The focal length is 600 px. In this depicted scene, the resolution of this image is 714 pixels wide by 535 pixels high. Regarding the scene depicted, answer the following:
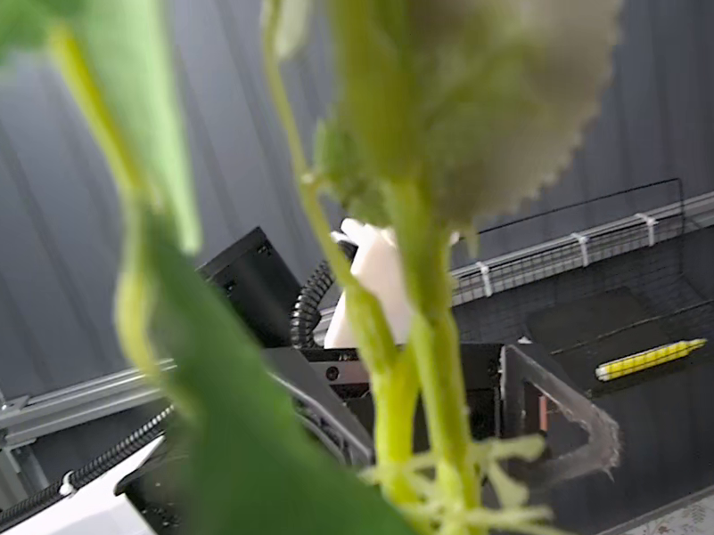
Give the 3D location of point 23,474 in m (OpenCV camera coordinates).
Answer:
(-0.335, 0.204, 0.714)

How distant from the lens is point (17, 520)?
42.5 centimetres

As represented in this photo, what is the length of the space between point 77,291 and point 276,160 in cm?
23.6

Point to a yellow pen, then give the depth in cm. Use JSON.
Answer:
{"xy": [651, 359], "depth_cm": 56.9}

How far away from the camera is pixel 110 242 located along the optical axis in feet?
2.215

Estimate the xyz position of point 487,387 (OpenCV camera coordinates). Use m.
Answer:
(0.062, 0.053, 0.276)

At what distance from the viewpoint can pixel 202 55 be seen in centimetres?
63.3

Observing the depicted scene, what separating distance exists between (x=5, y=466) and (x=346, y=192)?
74.2cm

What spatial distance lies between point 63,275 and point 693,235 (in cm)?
71.3

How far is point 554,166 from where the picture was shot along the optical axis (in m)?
0.064

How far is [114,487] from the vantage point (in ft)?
1.225

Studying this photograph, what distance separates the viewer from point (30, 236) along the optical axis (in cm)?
67.0

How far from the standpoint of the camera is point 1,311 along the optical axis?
0.686m

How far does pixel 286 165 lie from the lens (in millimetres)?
663
